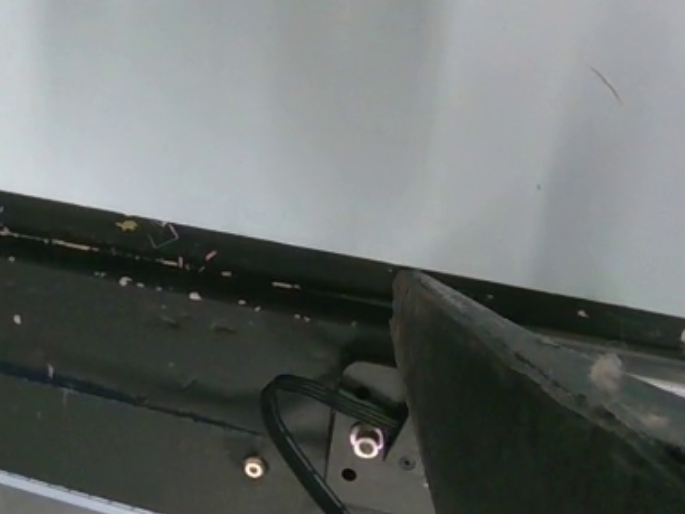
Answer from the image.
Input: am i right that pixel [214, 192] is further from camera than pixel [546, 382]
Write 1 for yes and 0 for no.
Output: 1
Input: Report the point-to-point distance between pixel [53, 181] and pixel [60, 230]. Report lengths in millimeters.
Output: 28 mm
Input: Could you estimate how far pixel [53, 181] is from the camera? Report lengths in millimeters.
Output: 323 mm
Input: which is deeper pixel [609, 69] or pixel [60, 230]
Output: pixel [60, 230]
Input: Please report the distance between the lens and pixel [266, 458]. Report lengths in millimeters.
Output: 352 mm
